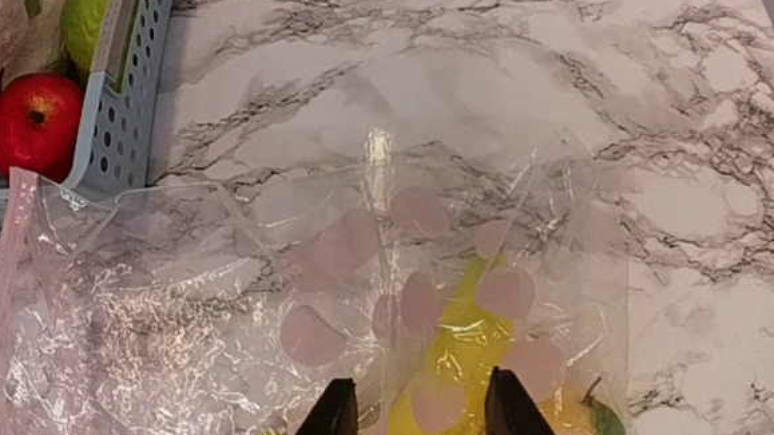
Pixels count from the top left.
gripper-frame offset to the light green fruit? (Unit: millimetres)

209 mm left, 64 mm up, 192 mm forward

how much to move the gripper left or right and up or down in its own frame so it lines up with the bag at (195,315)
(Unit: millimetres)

130 mm left, 102 mm down

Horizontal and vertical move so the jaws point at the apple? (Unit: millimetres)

222 mm left, 18 mm up

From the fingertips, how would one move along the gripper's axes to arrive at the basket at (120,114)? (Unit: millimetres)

173 mm left, 9 mm up, 162 mm forward

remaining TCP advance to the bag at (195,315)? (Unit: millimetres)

117 mm

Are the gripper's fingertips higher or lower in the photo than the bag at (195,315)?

lower

